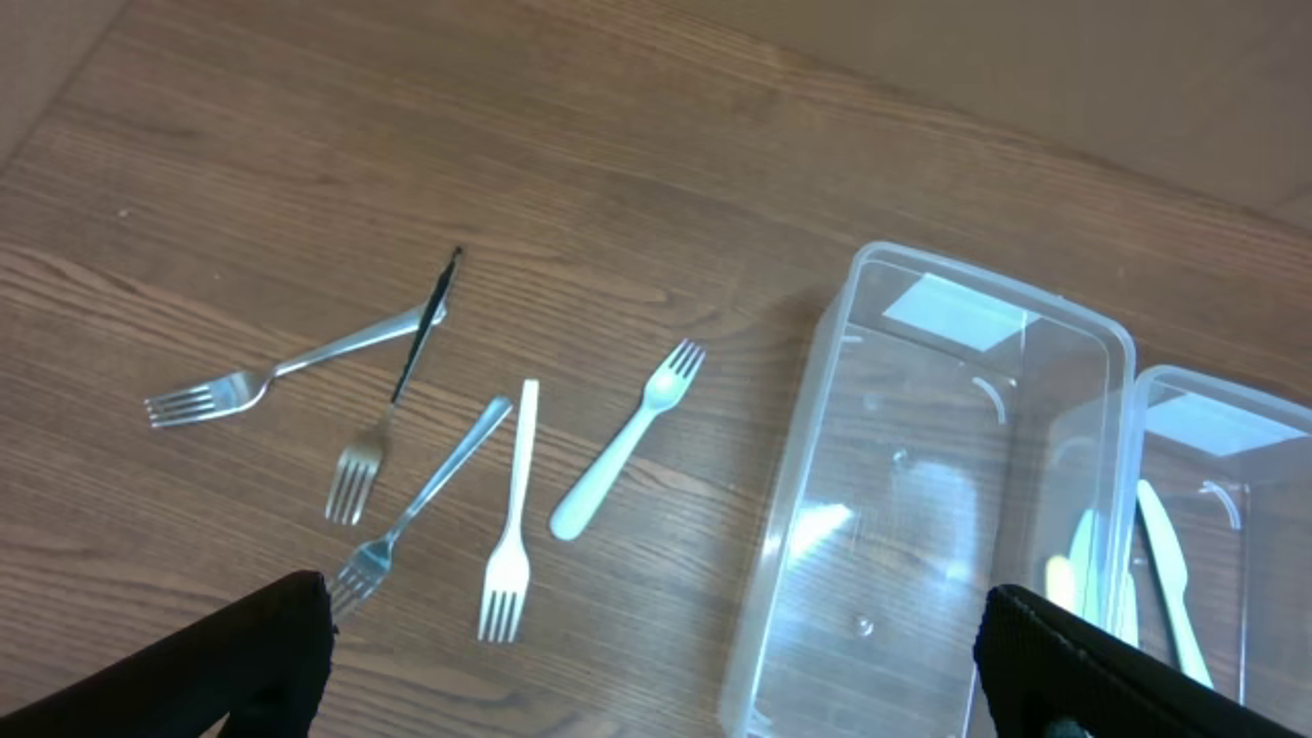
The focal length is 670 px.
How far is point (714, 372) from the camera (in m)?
0.478
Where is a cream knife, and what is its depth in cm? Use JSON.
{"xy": [1169, 556], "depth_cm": 47.2}
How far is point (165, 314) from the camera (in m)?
0.446
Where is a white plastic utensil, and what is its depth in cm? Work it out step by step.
Position in the image: (667, 386)
Edge pixels: (558, 537), (697, 344)
Size in pixels = √((697 − 558)² + (537 − 344)²) = 238 px
Physical size ≈ 16.4 cm
Distance = focal length × physical size / size in pixels = 670 × 16.4 / 238 = 46.2 cm
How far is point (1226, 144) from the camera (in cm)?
52.0
